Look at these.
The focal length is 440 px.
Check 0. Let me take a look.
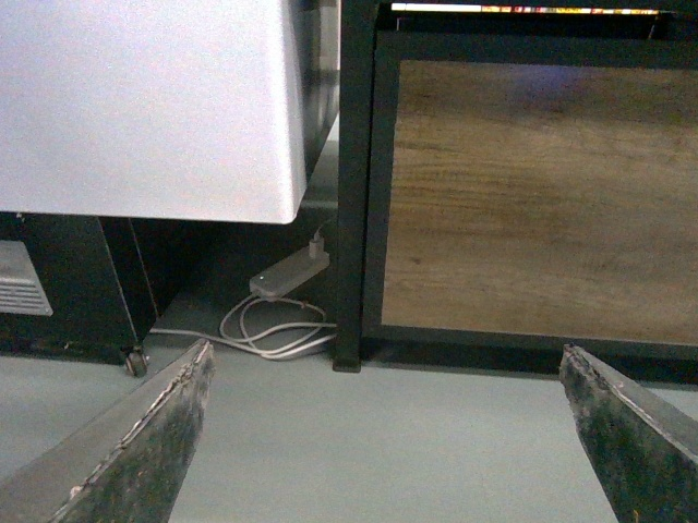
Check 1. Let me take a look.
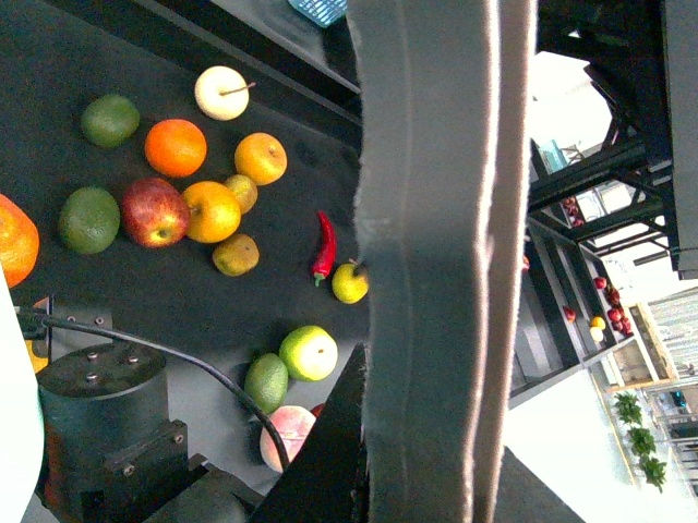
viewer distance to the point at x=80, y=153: 20.2 inches
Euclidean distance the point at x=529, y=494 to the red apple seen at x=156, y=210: 19.9 inches
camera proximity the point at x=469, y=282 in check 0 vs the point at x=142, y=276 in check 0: The point at x=469, y=282 in check 0
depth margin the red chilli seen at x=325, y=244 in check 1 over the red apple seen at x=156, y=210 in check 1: 11.2 inches
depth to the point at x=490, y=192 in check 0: 23.1 inches
